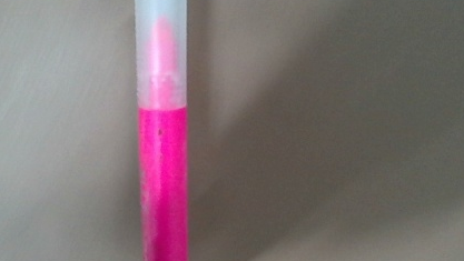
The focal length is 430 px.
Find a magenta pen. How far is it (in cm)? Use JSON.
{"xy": [160, 4], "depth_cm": 12.3}
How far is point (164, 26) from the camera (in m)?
0.12
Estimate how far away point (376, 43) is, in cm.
14.6
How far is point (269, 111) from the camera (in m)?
0.16
